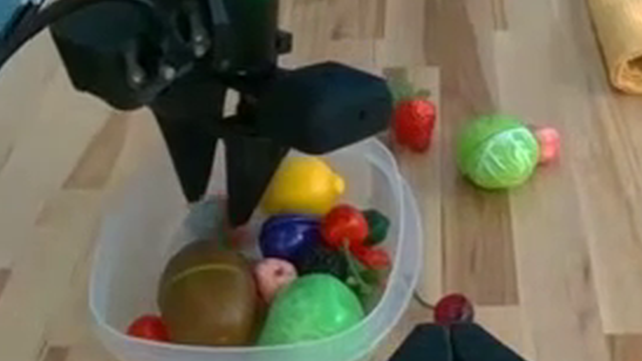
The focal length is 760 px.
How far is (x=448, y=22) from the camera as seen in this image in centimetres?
62.1

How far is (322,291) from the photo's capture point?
0.379 m

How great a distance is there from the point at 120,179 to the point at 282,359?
21.4 centimetres

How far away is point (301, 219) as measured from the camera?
42.1cm

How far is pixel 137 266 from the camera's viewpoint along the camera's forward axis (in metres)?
0.465

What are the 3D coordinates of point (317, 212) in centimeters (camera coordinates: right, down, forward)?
(-0.1, 1.8, 43.1)

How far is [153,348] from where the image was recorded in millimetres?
373

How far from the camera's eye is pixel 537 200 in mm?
467

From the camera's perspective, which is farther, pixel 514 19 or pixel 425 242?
pixel 514 19

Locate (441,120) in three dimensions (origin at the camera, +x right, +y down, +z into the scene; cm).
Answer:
(8.6, -4.1, 53.3)

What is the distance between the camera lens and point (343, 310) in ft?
1.235

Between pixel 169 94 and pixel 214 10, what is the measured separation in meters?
0.077

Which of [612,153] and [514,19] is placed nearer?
[612,153]

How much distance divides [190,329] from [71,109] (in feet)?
0.877

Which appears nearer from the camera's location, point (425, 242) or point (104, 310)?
point (104, 310)

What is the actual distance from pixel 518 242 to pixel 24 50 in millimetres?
443

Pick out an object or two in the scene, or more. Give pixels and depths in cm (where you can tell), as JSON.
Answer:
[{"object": "small red ball", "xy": [453, 310]}, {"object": "strawberry", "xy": [415, 118], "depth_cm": 50.1}, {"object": "green ball", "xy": [502, 153], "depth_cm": 45.2}, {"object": "round clear tupperware", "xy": [125, 308]}]

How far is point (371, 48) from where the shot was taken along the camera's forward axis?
60.7cm
